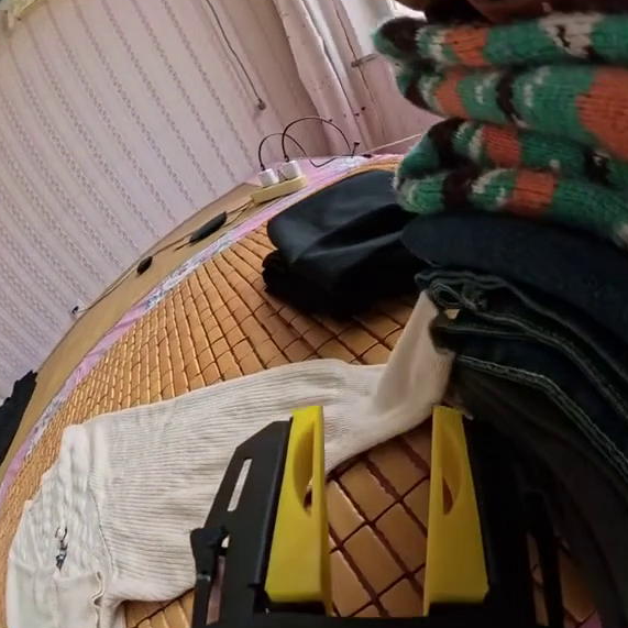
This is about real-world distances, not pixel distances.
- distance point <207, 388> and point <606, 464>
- around 388 mm
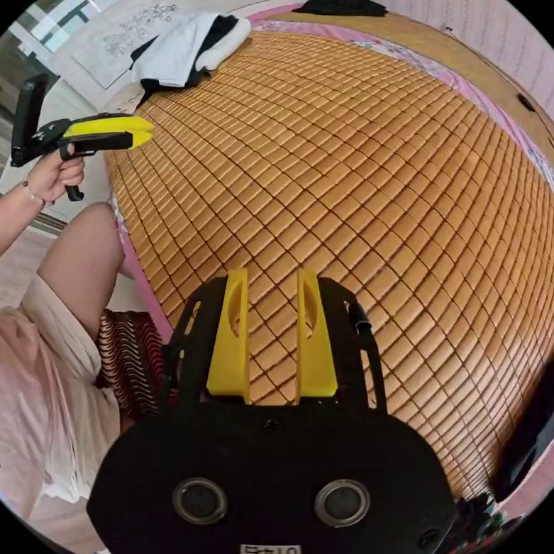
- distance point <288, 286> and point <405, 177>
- around 245 mm
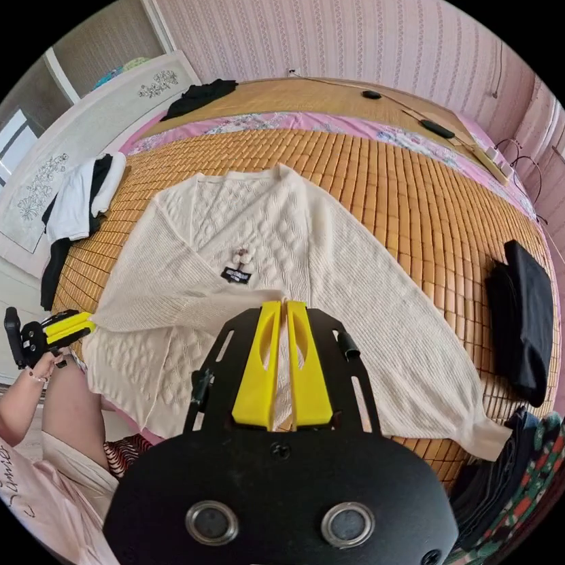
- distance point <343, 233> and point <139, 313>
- around 432 mm
